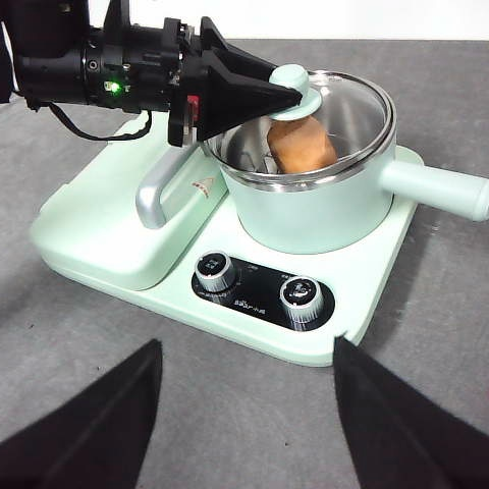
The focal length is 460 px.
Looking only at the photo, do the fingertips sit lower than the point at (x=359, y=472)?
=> No.
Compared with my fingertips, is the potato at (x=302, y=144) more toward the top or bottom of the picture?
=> Top.
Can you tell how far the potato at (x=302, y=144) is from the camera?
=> 38.4 cm.
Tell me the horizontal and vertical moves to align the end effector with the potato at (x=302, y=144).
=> Right: 4.8 cm and up: 1.0 cm.
